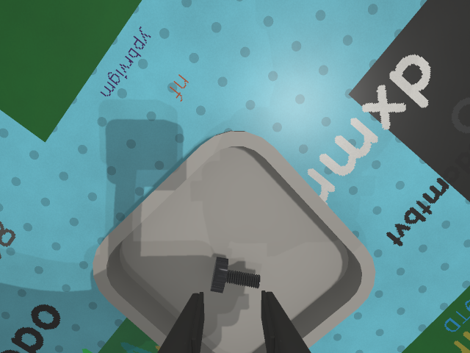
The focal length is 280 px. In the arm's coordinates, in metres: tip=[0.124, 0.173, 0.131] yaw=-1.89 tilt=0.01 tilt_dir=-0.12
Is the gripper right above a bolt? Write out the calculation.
Bolt: pixel (230, 276)
Going straight down, the gripper lands at: (232, 262)
Error right in the picture ≈ 0.000 m
Error up in the picture ≈ -0.002 m
Picture right, in the arm's axes = (cos(yaw), sin(yaw)) = (cos(-1.89), sin(-1.89)) = (-0.314, -0.949)
Picture up, in the arm's axes = (-sin(yaw), cos(yaw)) = (0.949, -0.314)
Move = error right × picture right + error up × picture up = 0.000 × (-0.314, -0.949) + (-0.002) × (0.949, -0.314) = (-0.002, 0.001) m
Goal = tip + move = (0.124, 0.173) + (-0.002, 0.001) = (0.122, 0.174) m
Length of the move = √((-0.002)² + 0.001²) = 0.002 m
Lined up (within 0.02 m)? 0.002 < 0.02, so yes
